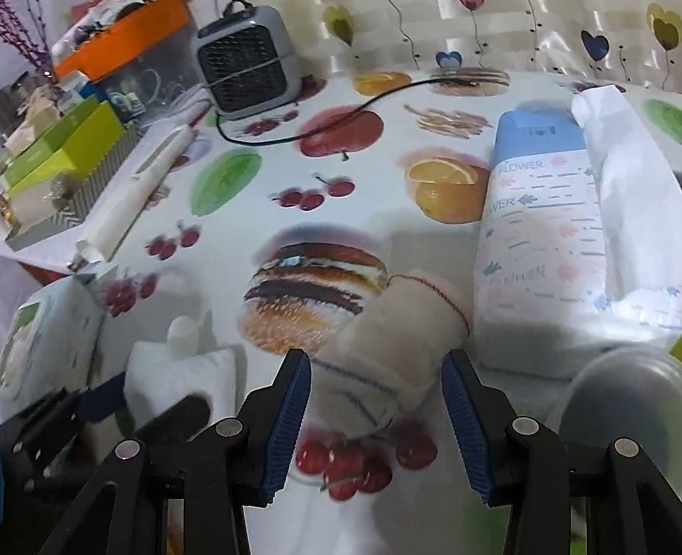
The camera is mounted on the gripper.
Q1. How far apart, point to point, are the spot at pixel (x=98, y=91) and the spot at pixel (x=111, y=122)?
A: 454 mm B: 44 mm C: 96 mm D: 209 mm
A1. C

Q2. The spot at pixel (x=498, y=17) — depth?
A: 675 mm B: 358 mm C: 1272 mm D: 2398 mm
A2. B

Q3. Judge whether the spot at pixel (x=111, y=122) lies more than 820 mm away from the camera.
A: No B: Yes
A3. A

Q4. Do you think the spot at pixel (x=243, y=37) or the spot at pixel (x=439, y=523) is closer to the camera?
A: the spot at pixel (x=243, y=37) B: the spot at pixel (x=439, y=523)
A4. B

